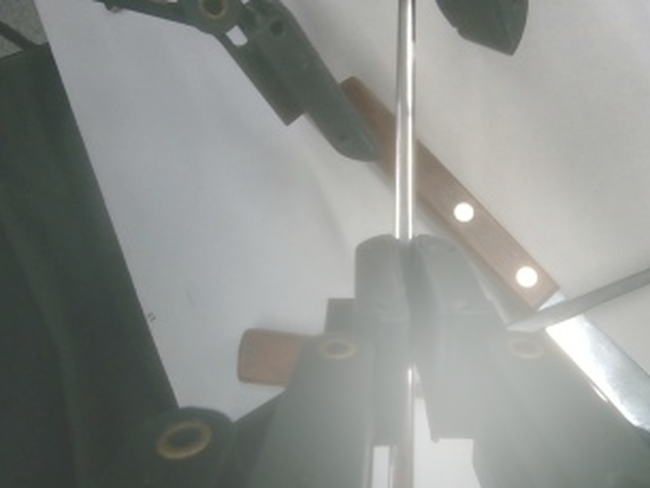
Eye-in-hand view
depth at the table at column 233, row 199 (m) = 0.163
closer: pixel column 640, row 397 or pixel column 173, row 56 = pixel column 640, row 397
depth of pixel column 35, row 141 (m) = 0.238
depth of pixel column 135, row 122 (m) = 0.173
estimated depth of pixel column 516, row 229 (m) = 0.150
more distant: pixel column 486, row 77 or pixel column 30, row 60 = pixel column 30, row 60
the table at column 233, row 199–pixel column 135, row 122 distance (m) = 0.048
